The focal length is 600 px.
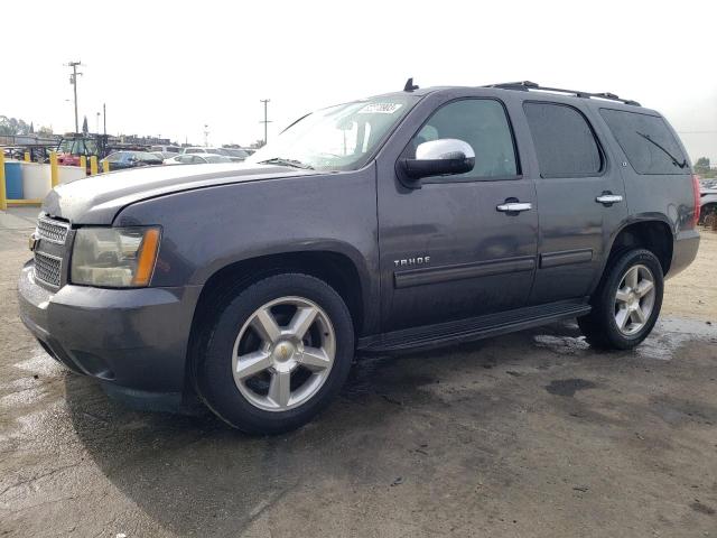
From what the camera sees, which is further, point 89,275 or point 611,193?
point 611,193

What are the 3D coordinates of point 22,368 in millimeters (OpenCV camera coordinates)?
(-2083, 615, 3754)

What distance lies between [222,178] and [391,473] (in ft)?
5.07

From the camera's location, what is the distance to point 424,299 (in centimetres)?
330

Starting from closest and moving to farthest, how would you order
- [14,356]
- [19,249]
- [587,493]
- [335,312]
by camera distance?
[587,493] < [335,312] < [14,356] < [19,249]

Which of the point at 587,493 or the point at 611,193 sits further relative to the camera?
the point at 611,193

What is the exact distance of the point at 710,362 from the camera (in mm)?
4375

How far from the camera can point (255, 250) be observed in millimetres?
2697

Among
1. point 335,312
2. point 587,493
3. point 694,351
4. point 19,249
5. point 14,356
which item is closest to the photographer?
point 587,493

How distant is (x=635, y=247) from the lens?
4.55 meters

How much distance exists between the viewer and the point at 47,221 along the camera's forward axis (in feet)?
9.82

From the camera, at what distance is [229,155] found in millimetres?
29891

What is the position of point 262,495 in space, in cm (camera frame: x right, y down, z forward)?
(-38, 91, 243)

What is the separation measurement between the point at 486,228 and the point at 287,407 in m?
1.52

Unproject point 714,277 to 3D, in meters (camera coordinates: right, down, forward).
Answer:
(4.71, 0.11, 8.00)

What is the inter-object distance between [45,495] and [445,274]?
7.02 feet

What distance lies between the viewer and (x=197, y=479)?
254 centimetres

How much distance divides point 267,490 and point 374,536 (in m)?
0.52

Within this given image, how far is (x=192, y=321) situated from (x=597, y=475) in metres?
1.90

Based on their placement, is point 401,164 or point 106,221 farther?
point 401,164

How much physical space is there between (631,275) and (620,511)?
98.9 inches

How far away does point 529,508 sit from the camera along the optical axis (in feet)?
7.84

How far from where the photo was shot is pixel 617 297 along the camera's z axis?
448cm
